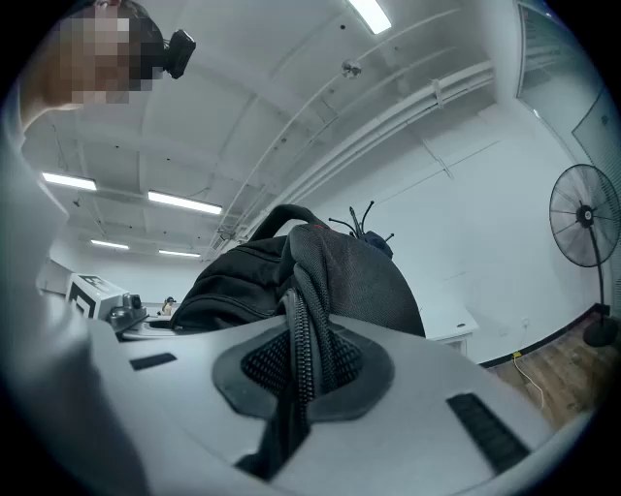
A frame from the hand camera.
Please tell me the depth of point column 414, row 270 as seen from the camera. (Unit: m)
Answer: Approximately 1.40 metres.
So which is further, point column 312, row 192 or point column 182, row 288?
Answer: Point column 182, row 288.
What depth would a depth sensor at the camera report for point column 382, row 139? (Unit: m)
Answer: Approximately 1.42 metres.
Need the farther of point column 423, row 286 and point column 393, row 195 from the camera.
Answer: Point column 393, row 195.
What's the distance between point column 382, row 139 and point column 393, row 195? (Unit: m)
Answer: Approximately 0.70 metres.
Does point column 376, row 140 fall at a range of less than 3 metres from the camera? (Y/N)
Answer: Y.
